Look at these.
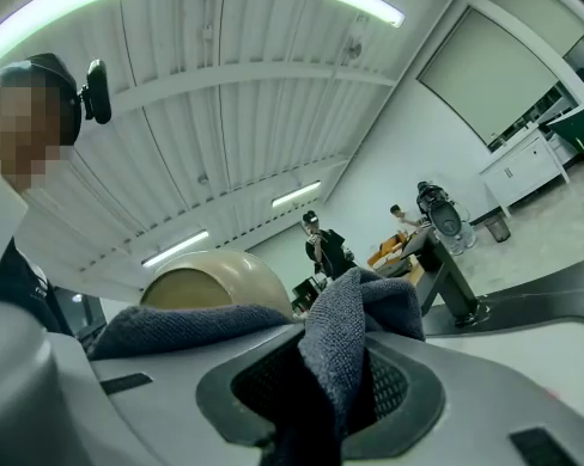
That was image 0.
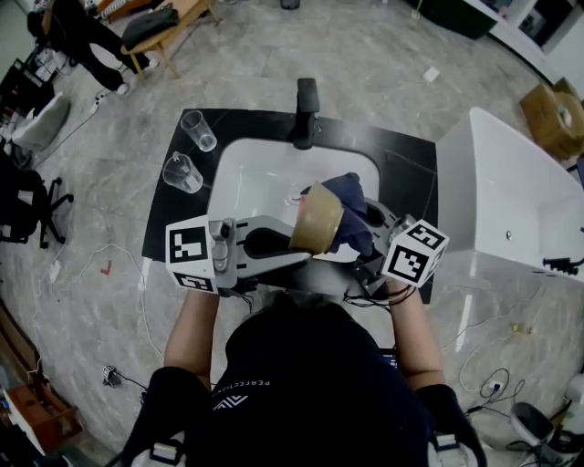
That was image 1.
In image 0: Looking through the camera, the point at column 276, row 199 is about 10.9 feet away.
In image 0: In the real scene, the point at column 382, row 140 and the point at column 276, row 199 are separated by 7.9 feet, point to point.
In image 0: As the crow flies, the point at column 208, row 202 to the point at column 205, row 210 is 0.4 feet.
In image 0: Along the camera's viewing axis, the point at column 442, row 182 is 7.9 feet out.
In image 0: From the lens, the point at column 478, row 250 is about 5.0 feet away.
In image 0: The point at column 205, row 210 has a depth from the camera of 9.2 feet.
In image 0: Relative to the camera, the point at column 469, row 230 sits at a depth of 6.3 feet.
